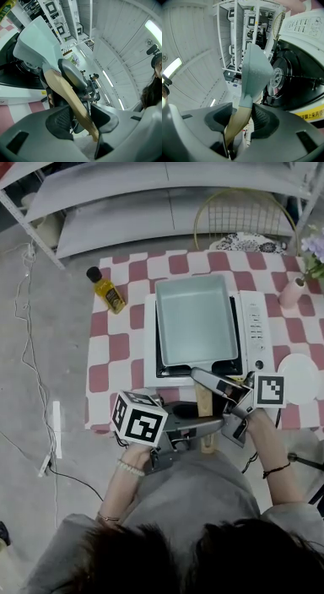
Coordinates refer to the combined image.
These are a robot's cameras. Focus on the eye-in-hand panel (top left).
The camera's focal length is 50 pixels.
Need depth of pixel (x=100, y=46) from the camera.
About 7.6 feet.
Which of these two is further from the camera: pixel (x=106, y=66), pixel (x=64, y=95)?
Pixel (x=106, y=66).
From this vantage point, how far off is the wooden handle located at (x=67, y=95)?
About 0.3 feet.
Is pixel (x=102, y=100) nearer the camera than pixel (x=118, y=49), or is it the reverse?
Pixel (x=118, y=49).
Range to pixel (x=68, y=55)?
About 14.9 feet.
